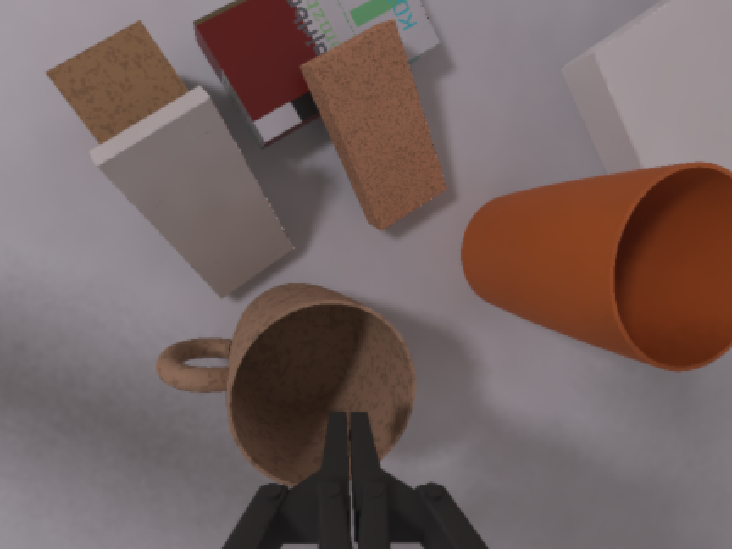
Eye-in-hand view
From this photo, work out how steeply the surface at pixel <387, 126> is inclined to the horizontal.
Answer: 18 deg
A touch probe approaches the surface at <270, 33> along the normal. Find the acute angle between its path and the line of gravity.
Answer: 0 deg
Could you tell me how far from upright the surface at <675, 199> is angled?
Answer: 1 deg
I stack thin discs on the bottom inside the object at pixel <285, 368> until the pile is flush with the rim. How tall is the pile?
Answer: 7.3 centimetres
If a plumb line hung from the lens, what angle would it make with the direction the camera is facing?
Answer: 20 deg
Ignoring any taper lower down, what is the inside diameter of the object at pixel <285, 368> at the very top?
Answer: 7.6 centimetres
